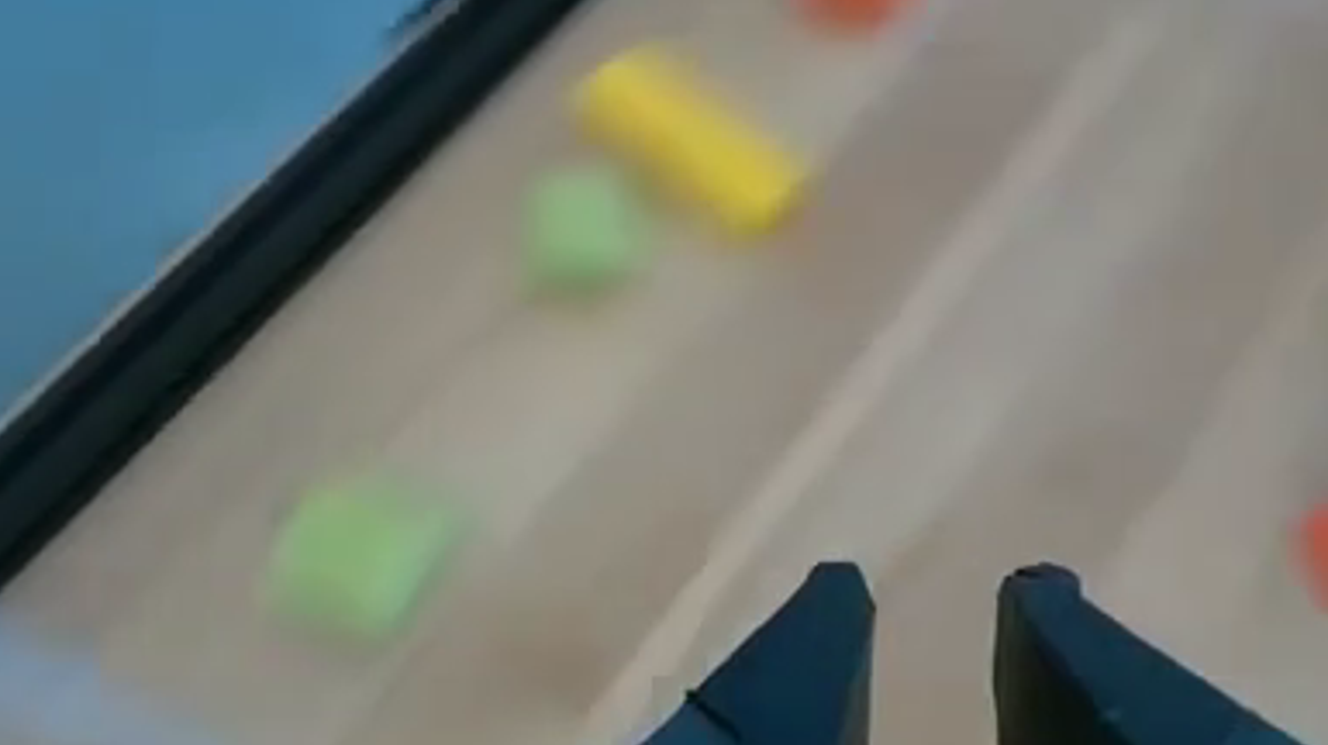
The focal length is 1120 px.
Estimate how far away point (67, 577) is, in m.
0.29
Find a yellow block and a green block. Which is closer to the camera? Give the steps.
Yellow block: pixel (653, 115), depth ~ 34.2 cm
Green block: pixel (370, 539), depth ~ 27.5 cm
Depths: 27.5 < 34.2
Closer: green block
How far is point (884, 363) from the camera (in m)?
0.33
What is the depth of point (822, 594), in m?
0.10
